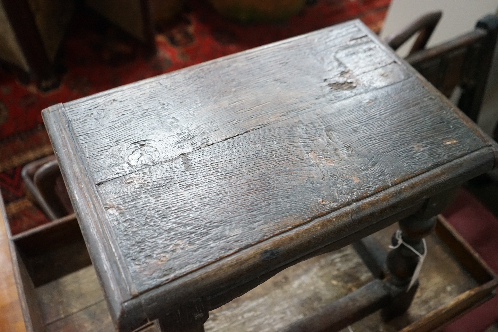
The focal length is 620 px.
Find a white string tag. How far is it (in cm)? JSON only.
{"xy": [413, 249], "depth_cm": 83.1}
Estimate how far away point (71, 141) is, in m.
0.725
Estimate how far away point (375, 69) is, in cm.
82.3
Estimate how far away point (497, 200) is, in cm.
114.2
